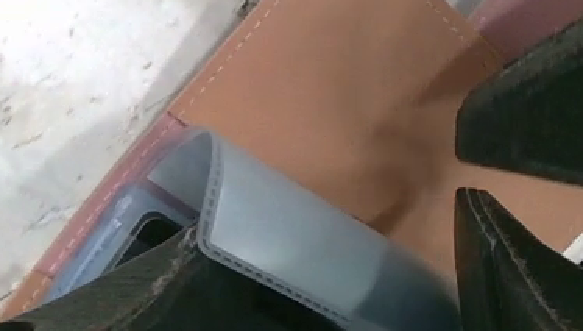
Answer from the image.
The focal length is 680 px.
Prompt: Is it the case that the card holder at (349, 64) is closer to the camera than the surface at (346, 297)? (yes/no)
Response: no

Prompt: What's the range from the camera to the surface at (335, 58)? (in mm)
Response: 149 mm

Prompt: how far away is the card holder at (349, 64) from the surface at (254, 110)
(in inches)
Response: 0.9 in

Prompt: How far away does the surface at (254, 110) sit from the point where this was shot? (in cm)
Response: 14.9 cm

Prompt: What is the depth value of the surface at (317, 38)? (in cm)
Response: 14.7 cm

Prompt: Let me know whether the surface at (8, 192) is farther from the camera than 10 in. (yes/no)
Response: no

